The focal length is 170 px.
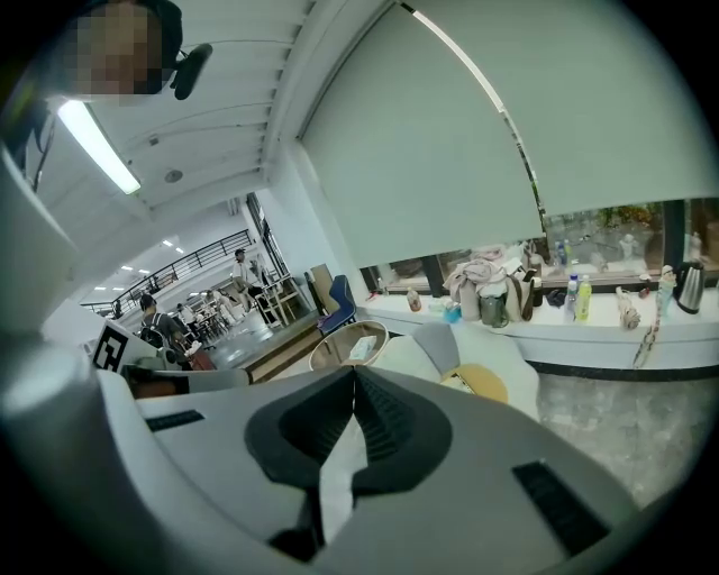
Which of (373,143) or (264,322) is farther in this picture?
(264,322)

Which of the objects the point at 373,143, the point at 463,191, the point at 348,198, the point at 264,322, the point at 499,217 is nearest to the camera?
the point at 499,217

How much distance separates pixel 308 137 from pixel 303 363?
9.459 ft

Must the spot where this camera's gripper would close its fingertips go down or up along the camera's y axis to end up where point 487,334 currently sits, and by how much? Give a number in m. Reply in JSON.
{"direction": "down", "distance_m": 0.242}

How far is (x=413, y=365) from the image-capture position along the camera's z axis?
88.8cm

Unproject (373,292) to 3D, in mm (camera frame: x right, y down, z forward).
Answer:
(198, 107, 2139)

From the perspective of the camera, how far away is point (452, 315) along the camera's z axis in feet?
3.445

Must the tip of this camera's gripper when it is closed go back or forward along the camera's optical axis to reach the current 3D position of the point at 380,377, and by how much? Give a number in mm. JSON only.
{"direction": "back", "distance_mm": 19}

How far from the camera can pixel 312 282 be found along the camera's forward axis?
2915mm

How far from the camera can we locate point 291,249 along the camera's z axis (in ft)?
10.162

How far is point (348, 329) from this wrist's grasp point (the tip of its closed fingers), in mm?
1432

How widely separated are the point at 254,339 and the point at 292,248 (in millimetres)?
1874

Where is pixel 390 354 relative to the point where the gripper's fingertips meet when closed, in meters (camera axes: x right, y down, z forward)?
(0.194, 0.351, 0.821)

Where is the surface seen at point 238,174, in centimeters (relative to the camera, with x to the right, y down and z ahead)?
(-199.4, -183.6, 221.2)

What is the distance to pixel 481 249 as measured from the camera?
3.882 feet

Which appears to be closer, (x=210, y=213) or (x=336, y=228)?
(x=336, y=228)

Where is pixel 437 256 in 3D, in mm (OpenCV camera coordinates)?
(676, -234, 1357)

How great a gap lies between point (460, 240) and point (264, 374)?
109.83 inches

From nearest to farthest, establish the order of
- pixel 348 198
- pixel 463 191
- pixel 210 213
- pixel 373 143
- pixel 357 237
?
pixel 463 191, pixel 373 143, pixel 348 198, pixel 357 237, pixel 210 213

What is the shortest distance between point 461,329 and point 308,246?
7.045 feet

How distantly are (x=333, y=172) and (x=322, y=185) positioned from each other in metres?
0.275

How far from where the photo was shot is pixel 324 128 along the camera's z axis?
1.341m

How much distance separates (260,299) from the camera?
2816mm

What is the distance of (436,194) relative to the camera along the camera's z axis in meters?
0.957

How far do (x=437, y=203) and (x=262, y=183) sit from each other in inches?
115.45

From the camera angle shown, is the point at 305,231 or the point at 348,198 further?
the point at 305,231

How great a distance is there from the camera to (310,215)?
75.45 inches
